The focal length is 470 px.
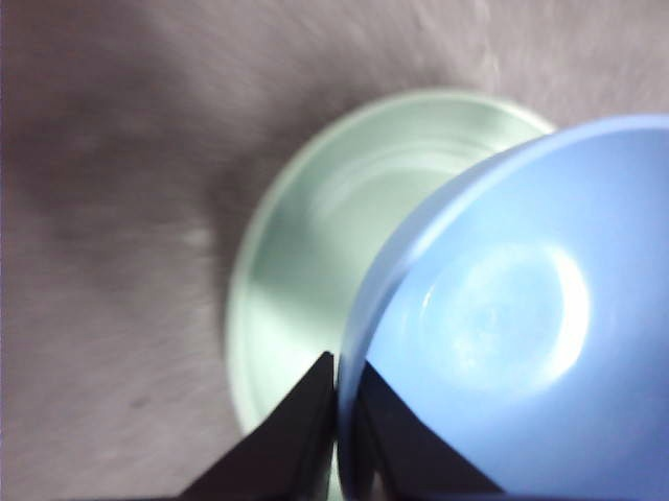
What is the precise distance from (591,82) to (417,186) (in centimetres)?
12.8

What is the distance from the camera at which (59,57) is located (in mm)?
186

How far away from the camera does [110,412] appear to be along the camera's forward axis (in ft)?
0.61

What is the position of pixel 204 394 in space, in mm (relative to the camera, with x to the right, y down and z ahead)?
(-57, 60, 198)

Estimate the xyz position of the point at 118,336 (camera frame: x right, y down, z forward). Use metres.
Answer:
(-0.089, 0.034, 0.189)

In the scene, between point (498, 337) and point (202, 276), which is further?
point (202, 276)

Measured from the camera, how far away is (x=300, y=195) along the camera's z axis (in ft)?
0.68

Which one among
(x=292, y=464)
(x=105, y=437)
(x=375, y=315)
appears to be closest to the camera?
(x=292, y=464)

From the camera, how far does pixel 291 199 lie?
20.3 cm

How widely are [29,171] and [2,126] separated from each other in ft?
0.06

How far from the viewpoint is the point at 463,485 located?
0.07m

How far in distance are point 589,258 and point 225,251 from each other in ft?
0.46

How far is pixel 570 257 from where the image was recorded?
0.17 metres

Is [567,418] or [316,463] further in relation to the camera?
[567,418]

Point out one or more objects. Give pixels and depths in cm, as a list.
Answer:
- plate (294, 271): 20.3 cm

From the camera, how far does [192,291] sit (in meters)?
0.20

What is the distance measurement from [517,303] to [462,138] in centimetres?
9.3

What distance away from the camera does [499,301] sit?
169 millimetres
